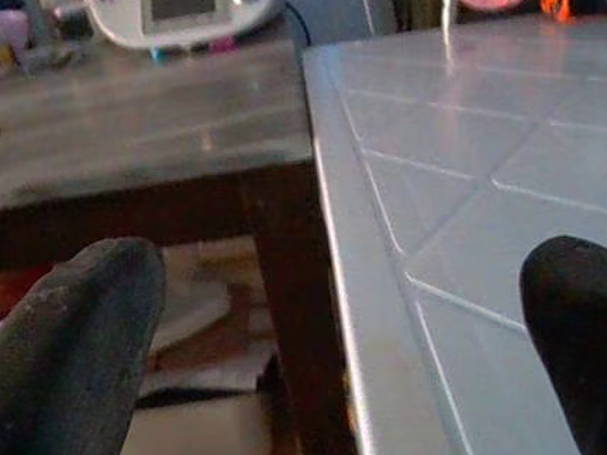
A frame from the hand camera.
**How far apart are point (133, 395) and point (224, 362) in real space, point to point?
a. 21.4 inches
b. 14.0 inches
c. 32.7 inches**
c.

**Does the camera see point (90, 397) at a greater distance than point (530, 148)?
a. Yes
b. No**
b.

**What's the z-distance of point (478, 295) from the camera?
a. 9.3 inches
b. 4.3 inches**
a.

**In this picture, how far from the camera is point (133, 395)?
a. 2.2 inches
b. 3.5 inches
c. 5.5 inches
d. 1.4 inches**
b.

